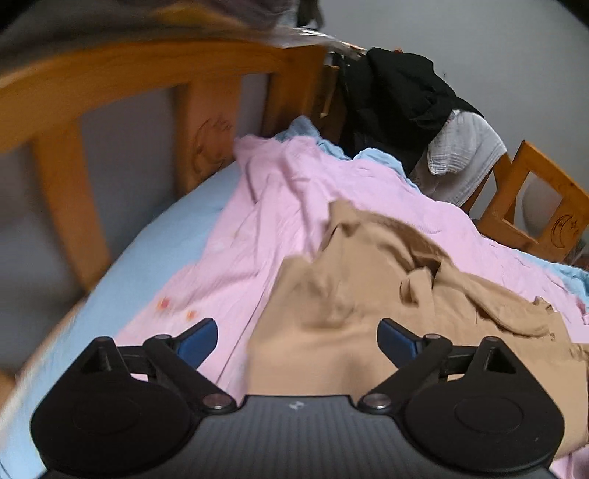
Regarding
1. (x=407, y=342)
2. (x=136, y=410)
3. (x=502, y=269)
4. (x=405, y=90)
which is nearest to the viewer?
(x=136, y=410)

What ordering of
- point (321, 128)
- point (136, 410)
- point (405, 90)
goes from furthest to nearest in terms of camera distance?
1. point (321, 128)
2. point (405, 90)
3. point (136, 410)

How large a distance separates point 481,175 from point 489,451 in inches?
42.52

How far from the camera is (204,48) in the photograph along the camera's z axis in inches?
9.15

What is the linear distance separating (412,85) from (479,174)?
0.437 metres

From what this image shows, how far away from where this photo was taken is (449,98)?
675mm

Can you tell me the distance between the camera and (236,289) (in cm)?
26.4

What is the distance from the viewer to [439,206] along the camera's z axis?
0.486 metres

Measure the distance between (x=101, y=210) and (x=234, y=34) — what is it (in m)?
0.250

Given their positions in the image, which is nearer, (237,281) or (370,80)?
(237,281)

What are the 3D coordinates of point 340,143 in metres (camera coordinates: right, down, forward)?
(0.146, -0.400, 0.916)

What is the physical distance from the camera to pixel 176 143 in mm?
302

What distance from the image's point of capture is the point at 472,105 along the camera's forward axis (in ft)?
5.095

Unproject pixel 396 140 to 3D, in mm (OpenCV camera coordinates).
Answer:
(294, -352, 746)

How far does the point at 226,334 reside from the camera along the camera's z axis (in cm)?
22.8

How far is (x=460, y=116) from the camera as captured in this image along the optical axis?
732mm

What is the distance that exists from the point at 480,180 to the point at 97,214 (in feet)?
3.649

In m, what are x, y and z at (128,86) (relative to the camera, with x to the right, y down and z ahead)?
(-0.153, -0.152, 0.174)

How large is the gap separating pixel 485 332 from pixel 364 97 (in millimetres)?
743

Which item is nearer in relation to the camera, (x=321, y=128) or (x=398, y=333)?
(x=398, y=333)

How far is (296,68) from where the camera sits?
457mm

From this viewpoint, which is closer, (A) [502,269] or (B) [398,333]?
(B) [398,333]

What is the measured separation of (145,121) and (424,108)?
0.726m
